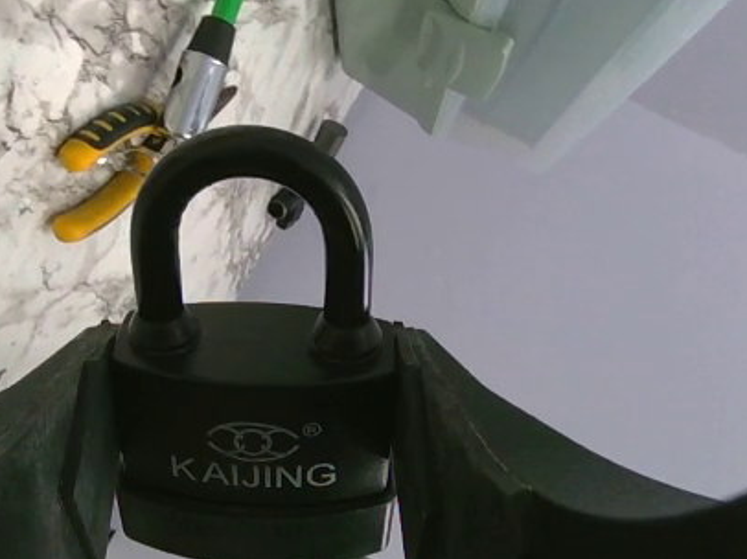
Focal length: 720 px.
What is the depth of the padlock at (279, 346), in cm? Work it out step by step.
True span ≈ 5.2 cm
Edge pixels: (114, 346), (394, 346)
Apparent span = 394 - 114 = 280 px
Depth = focal length · true span / apparent span = 720 · 5.2 / 280 = 13.4 cm
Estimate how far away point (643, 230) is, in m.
0.84
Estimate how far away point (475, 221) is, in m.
0.85
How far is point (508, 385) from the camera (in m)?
0.81
